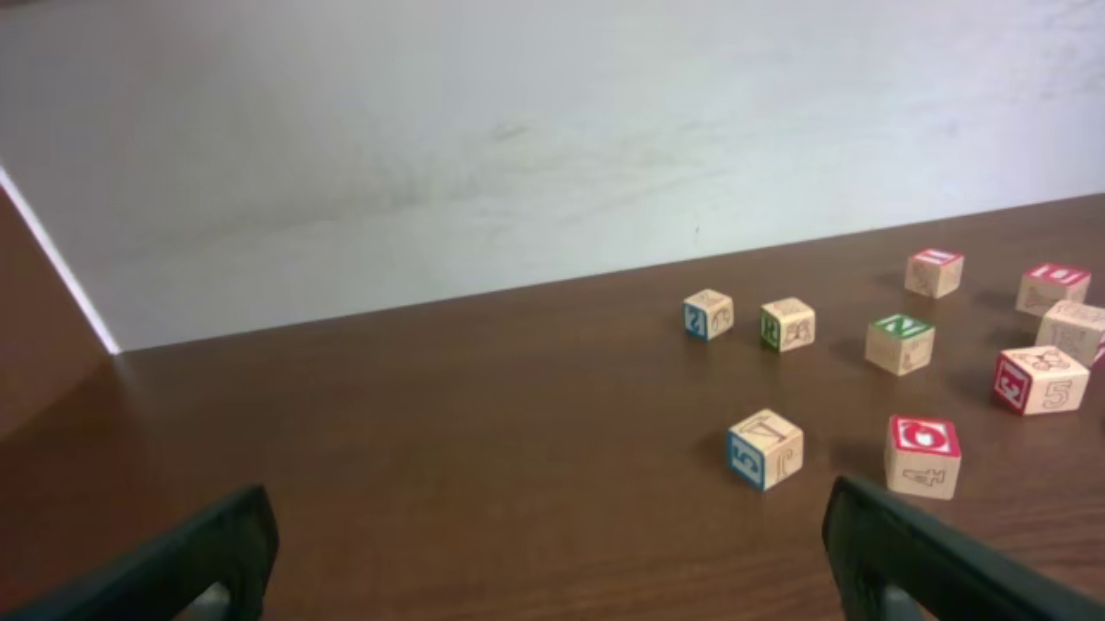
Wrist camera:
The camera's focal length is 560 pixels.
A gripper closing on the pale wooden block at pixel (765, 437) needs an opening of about 4.6 cm.
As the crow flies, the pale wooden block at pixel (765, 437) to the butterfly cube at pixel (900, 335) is 14.6 cm.
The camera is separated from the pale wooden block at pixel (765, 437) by 32.1 cm.
